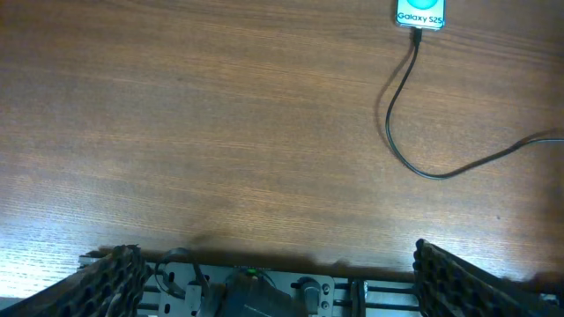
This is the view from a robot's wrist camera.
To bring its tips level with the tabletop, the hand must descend 28 cm.
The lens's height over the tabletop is 37 cm.
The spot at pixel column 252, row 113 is 0 cm above the tabletop.
